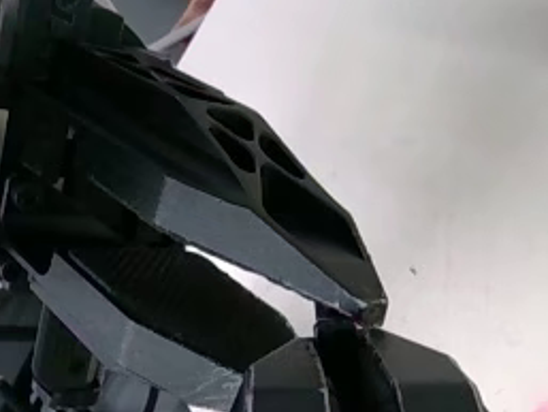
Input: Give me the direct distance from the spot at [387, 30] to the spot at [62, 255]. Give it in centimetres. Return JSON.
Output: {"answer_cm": 31.7}
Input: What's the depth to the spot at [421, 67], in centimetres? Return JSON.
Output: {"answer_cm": 39.0}
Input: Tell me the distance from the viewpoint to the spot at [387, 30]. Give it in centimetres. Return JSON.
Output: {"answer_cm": 42.7}
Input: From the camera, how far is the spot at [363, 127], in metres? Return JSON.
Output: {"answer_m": 0.407}
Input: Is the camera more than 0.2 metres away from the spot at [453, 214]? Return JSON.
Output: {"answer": true}
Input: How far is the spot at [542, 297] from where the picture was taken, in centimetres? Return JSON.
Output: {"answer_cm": 27.5}
